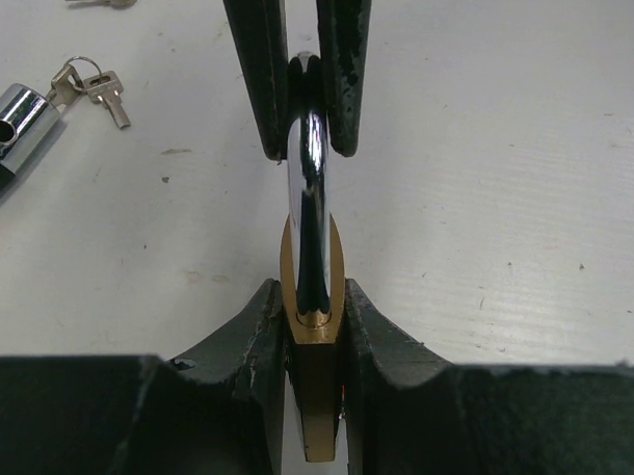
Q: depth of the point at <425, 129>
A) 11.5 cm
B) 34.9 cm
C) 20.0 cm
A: C
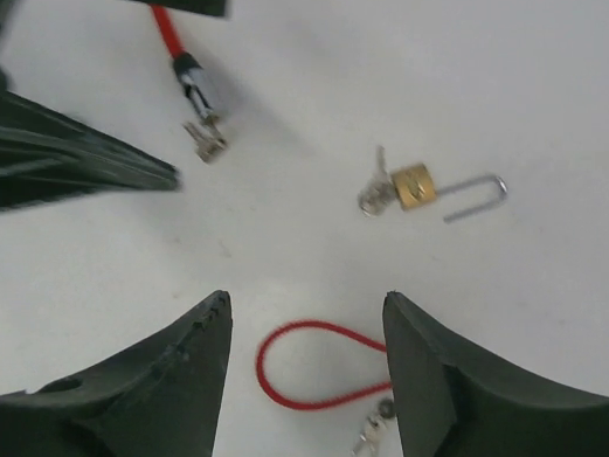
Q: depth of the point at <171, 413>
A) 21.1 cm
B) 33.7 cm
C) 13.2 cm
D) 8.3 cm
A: D
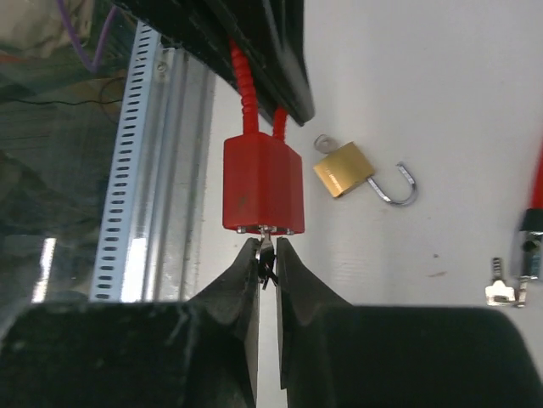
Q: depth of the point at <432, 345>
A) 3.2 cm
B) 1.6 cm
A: A
